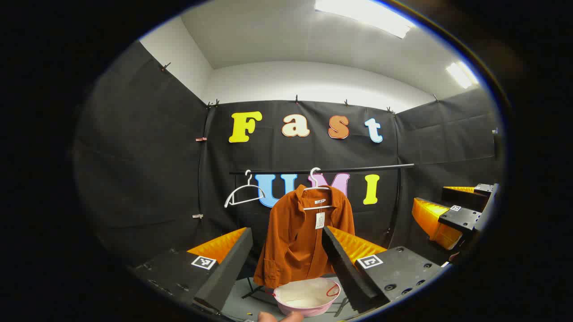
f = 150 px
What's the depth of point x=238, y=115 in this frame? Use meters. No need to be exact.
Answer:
Somewhere near 1.15 m.
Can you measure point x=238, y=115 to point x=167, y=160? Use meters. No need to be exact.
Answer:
Close to 0.73 m.
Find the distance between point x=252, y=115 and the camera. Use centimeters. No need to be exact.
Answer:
Roughly 116 cm.
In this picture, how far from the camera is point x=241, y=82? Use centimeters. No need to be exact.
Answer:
About 163 cm from the camera.
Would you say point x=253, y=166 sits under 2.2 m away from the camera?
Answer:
yes
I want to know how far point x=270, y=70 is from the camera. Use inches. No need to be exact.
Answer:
Point x=270, y=70 sits about 65 in away.
